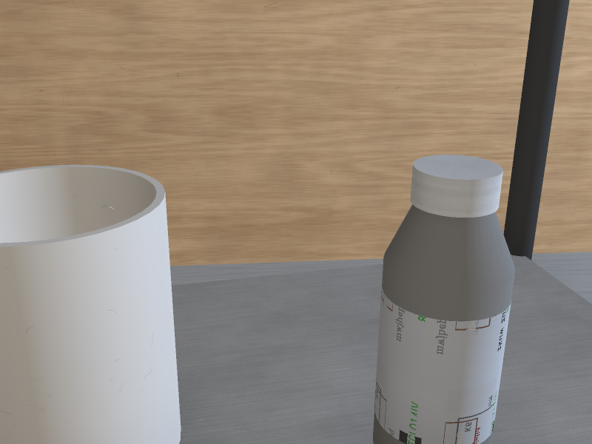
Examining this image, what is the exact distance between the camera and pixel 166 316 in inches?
9.54

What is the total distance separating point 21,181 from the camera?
10.45 inches

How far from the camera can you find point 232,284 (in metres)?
0.403

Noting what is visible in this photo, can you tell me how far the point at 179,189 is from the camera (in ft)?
2.496

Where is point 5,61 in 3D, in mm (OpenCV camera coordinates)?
(-300, -165, 694)

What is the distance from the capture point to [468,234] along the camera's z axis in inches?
8.71

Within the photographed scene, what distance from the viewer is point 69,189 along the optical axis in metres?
0.272

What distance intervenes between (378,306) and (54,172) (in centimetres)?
19.2

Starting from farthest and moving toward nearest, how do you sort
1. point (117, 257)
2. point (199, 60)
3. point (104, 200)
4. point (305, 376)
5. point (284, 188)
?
point (284, 188) > point (199, 60) > point (305, 376) > point (104, 200) > point (117, 257)

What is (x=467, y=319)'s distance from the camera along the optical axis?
224 millimetres

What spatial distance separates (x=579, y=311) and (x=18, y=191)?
29.6cm

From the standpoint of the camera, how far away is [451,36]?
729mm

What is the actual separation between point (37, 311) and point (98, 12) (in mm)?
553

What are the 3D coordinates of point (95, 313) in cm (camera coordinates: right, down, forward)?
(-6.3, 2.9, 21.1)

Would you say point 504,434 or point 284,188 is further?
point 284,188

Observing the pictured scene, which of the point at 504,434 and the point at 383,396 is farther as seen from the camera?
the point at 504,434

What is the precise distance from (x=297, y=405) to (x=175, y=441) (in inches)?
2.24
